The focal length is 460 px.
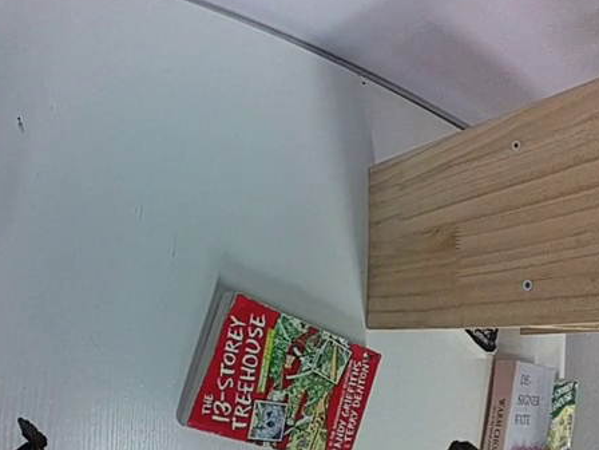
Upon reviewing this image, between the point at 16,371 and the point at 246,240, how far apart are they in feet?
0.812

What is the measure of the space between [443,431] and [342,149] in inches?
16.00

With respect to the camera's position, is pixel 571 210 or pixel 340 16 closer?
pixel 571 210

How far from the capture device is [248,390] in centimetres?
40.0

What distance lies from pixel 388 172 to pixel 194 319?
28.6 centimetres

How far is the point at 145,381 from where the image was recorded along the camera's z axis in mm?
362

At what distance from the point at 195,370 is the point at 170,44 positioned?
32.6 cm

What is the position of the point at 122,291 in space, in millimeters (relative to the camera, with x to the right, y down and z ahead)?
(-151, 57, 366)

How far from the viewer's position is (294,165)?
19.65 inches

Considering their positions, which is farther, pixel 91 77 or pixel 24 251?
pixel 91 77

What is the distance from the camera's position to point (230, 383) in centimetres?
39.1

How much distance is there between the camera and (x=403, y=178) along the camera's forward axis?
0.513 metres

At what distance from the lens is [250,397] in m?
0.400

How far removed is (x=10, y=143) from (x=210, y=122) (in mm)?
199

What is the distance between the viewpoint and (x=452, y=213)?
0.447 metres

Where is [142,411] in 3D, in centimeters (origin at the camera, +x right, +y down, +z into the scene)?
(-13.4, 16.2, 35.5)

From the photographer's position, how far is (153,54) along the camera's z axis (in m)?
0.423

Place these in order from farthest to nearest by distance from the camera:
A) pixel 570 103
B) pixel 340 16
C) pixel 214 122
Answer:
pixel 340 16 → pixel 214 122 → pixel 570 103

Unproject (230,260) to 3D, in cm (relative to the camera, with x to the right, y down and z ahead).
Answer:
(-6.6, 3.4, 43.3)

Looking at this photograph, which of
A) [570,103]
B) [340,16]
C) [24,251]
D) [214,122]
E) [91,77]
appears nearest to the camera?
[24,251]

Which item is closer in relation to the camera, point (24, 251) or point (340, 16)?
point (24, 251)

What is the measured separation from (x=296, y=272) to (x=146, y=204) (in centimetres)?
17.1

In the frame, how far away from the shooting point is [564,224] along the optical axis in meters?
0.341
